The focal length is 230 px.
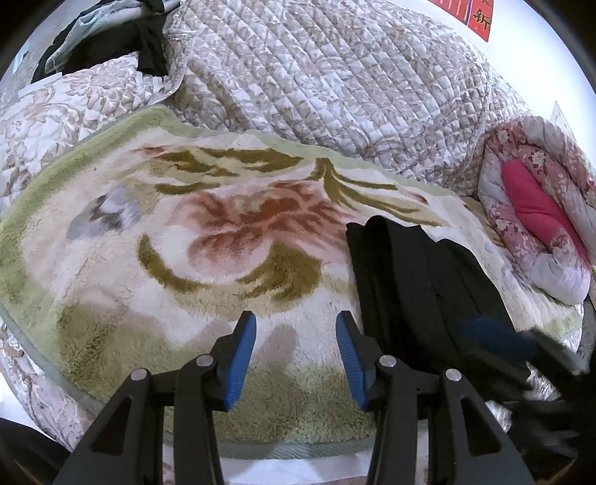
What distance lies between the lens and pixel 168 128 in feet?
1.098

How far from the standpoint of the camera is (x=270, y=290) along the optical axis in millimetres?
179

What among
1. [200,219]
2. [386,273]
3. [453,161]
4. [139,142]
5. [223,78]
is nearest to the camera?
[386,273]

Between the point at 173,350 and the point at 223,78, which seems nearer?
the point at 173,350

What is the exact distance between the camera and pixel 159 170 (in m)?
0.220

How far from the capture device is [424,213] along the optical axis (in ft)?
1.106

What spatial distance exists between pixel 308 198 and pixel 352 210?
0.070 metres

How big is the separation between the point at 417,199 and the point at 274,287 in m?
0.349

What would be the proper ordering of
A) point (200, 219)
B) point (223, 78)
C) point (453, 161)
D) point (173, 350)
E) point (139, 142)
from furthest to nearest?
point (453, 161), point (223, 78), point (139, 142), point (200, 219), point (173, 350)

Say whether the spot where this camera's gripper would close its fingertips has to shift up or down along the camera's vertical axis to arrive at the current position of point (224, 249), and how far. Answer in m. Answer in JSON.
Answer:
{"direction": "up", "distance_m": 0.042}

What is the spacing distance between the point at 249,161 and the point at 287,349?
28.6 centimetres

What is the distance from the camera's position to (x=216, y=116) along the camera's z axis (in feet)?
1.364

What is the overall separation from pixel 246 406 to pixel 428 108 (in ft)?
2.025

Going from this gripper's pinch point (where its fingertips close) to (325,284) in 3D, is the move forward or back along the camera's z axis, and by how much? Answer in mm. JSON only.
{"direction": "forward", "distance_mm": 63}

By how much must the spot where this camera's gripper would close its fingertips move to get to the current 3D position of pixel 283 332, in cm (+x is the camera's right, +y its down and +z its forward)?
(-0.8, 1.9, 2.4)

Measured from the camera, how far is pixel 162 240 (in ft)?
0.600

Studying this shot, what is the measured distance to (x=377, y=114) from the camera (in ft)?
1.379

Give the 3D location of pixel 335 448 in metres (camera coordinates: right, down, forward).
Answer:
(0.026, 0.121, 0.105)

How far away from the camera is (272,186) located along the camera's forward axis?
30.4cm

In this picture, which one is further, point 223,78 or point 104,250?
point 223,78

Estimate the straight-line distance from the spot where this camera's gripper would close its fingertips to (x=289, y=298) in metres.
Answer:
0.045

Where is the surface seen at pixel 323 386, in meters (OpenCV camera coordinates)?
(0.019, 0.085, 0.132)

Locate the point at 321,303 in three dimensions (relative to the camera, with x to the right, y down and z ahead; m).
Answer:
(0.022, 0.038, 0.179)

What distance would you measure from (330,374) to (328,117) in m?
0.477

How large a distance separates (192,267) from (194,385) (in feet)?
0.429

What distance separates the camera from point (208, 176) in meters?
0.268

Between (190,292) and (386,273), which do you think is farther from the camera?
(386,273)
